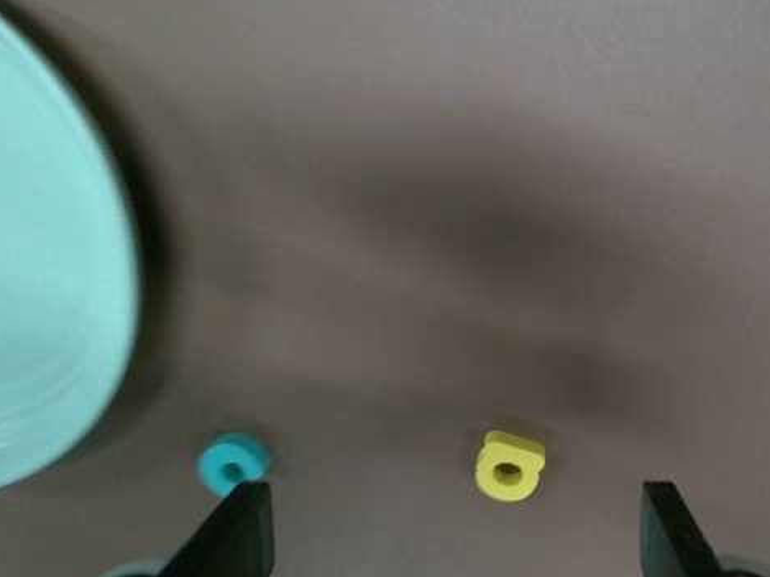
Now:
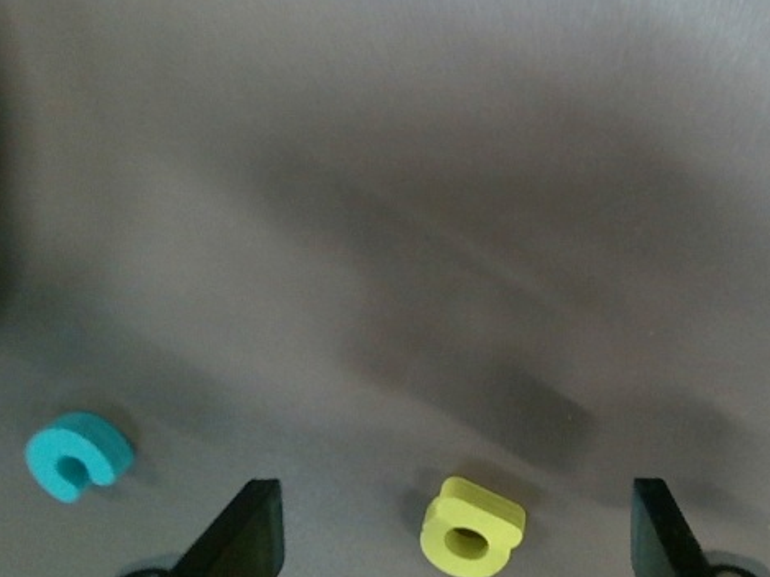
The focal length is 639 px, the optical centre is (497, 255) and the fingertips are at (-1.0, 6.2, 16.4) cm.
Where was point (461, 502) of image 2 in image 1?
[500, 445]
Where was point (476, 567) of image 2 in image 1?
[516, 491]
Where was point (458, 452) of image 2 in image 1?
[493, 414]
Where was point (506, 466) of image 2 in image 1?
[528, 417]
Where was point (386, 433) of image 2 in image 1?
[441, 407]
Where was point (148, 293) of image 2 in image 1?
[273, 337]
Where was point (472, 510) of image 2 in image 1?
[508, 449]
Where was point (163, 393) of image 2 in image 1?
[289, 407]
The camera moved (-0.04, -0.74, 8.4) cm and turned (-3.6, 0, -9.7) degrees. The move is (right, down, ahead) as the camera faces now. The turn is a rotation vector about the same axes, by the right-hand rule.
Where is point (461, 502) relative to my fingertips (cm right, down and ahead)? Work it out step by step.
In image 1: (500, 445)
Lens distortion: small
With the camera's turn undone = (500, 445) rotated by (3.6, 0, 9.7) degrees = (472, 400)
Parallax in y = 400 - 502 = -102 px
Pixels from centre = 400 - 255 = 145 px
Depth = (focal length × move down - pixels from centre × move ahead) / parallax = (639 × (-0.74) - 145 × 8.4) / (-102) = (-472.86 - 1218) / (-102) = -1690.86 / (-102) = 16.6 cm
Right of the camera = (x - centre x) × depth / focal length = (461 - 497) × 16.6 / 639 = -0.9 cm
Down from the camera = (y - centre y) × depth / focal length = (502 - 255) × 16.6 / 639 = 6.4 cm
Offset = (right, down, depth) - fingertips = (-0.9, 6.4, 16.6) - (-1.0, 6.2, 16.4) = (0.1, 0.2, 0.2) cm
Would the fingertips close on that exact spot? yes
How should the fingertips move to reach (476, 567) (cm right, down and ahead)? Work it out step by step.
In image 1: (516, 491)
Lens distortion: small
With the camera's turn undone = (516, 491) rotated by (3.6, 0, 9.7) degrees = (480, 446)
Parallax in y = 446 - 567 = -121 px
Pixels from centre = 446 - 255 = 191 px
Depth = (focal length × move down - pixels from centre × move ahead) / parallax = (639 × (-0.74) - 191 × 8.4) / (-121) = (-472.86 - 1604.4) / (-121) = -2077.26 / (-121) = 17.2 cm
Right of the camera = (x - centre x) × depth / focal length = (476 - 497) × 17.2 / 639 = -0.6 cm
Down from the camera = (y - centre y) × depth / focal length = (567 - 255) × 17.2 / 639 = 8.4 cm
Offset = (right, down, depth) - fingertips = (-0.6, 8.4, 17.2) - (-1.0, 6.2, 16.4) = (0.4, 2.2, 0.8) cm
Would the fingertips close on that exact spot? no
